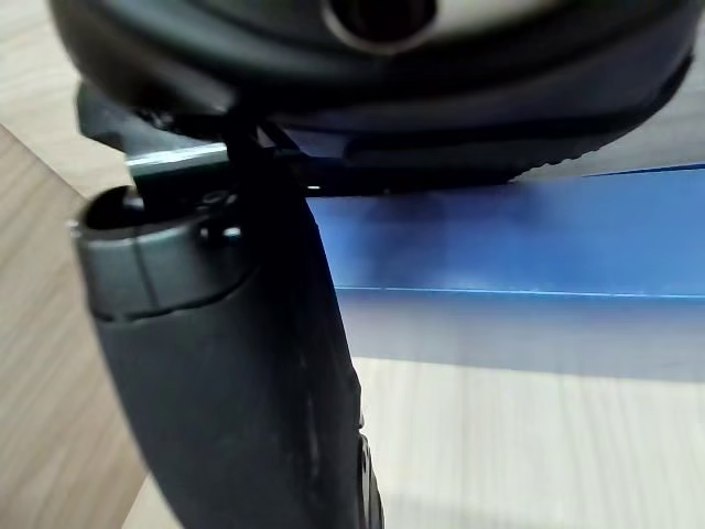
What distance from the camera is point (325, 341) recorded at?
2.82 inches

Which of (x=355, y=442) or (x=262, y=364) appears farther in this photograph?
(x=355, y=442)

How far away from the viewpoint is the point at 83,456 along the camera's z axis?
0.361 m

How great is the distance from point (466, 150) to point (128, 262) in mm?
61

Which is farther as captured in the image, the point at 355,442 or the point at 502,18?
the point at 355,442

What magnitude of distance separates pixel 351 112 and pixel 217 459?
0.061m

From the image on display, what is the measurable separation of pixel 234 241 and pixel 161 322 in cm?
1.5

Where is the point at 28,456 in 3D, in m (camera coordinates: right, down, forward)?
(-0.326, 0.182, 0.315)

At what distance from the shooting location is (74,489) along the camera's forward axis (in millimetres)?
348

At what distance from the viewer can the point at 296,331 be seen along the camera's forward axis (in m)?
0.063

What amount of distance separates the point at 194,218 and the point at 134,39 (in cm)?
2.4

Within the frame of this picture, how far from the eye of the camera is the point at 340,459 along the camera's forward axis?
74 millimetres

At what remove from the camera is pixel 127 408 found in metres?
0.054

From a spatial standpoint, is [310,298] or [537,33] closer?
[537,33]

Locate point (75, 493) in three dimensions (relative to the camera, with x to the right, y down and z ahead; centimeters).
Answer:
(-30.6, 23.9, 34.8)

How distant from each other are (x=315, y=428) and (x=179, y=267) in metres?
0.041

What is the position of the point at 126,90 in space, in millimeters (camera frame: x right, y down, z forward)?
(-35, -27, 49)

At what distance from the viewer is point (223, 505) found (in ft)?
0.198

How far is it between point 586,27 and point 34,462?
499mm

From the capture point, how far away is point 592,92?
0.165ft

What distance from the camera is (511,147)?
0.219 ft
